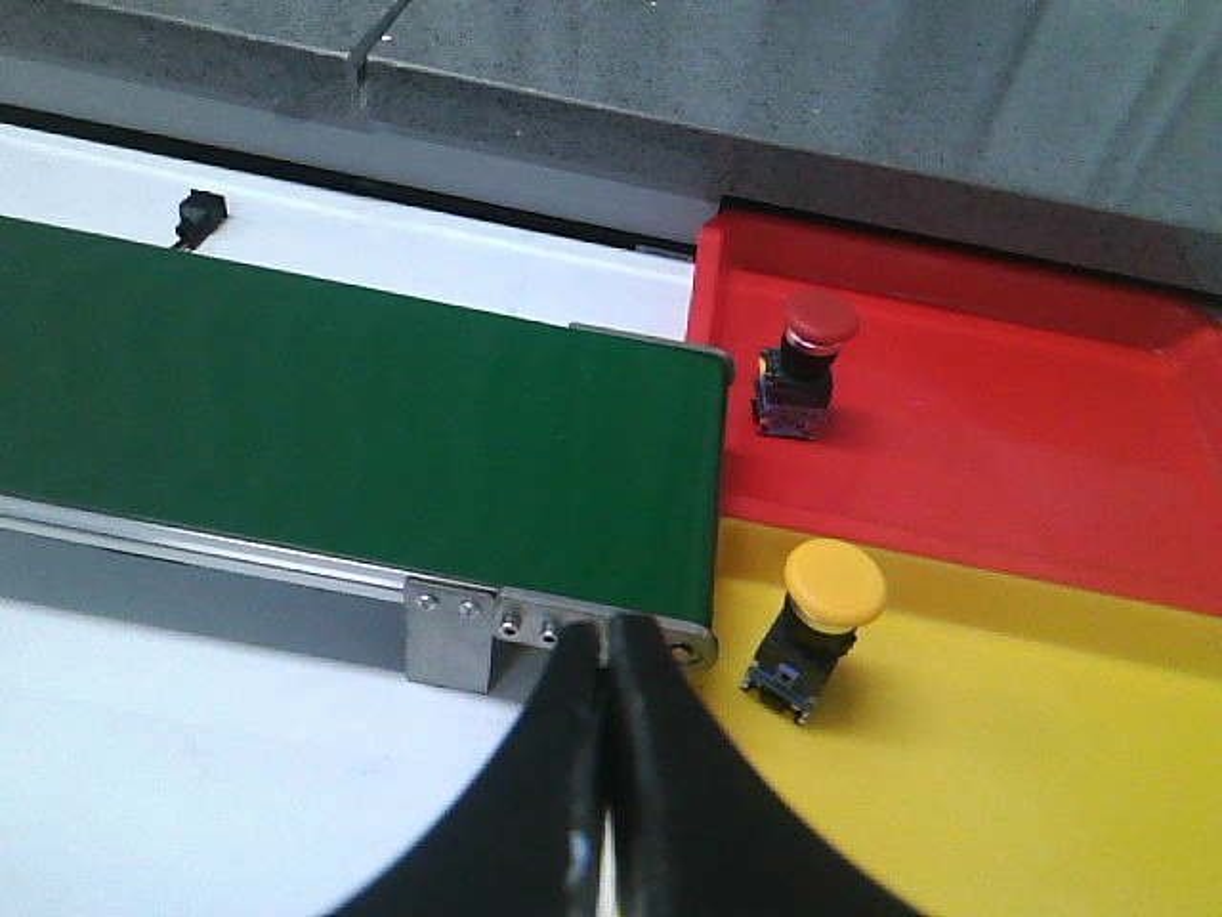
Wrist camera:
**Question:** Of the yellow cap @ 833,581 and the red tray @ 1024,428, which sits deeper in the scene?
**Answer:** The red tray

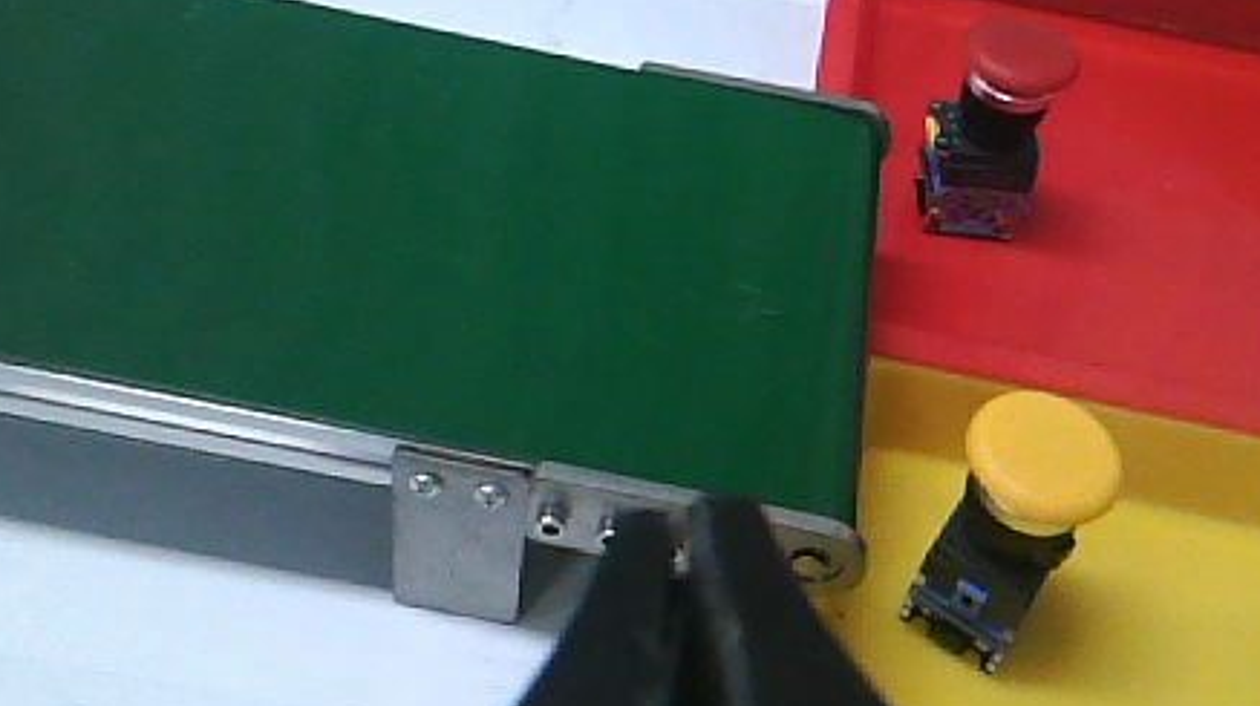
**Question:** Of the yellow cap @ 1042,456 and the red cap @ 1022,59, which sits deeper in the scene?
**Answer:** The red cap

